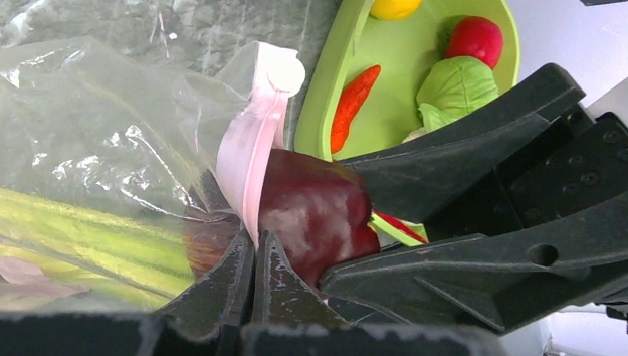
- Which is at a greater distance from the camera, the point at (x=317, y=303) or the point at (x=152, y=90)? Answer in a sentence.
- That would be the point at (x=152, y=90).
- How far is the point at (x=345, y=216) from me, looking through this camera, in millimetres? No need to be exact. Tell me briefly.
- About 169 millimetres.
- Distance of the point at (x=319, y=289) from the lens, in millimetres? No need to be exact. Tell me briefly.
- Maybe 171 millimetres.
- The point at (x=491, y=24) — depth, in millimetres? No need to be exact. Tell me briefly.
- Close to 581 millimetres.
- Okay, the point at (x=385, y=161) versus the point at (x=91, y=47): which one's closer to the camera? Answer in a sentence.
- The point at (x=385, y=161) is closer to the camera.
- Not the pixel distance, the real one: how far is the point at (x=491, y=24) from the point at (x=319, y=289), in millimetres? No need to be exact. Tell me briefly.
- Around 526 millimetres, point to point.
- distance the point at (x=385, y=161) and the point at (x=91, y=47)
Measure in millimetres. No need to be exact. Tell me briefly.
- Just about 272 millimetres.
